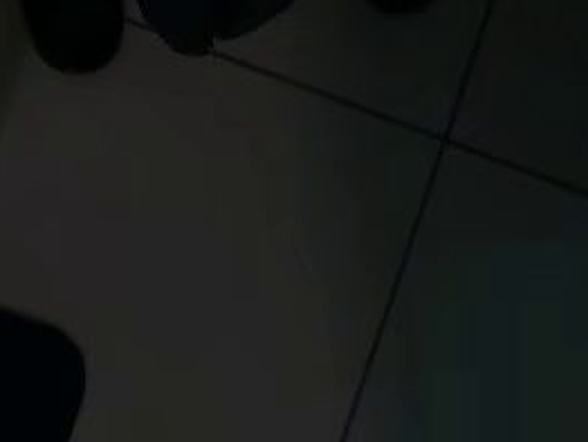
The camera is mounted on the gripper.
The range from the camera to the surface at x=288, y=113 is 67 centimetres.
In this photo, of the surface at x=355, y=413 and the surface at x=160, y=1, the one closer to the camera is the surface at x=160, y=1.
Relative to the camera, the surface at x=43, y=321 sits at a depth of 64 centimetres.
The surface at x=111, y=106 is at a depth of 64 centimetres.
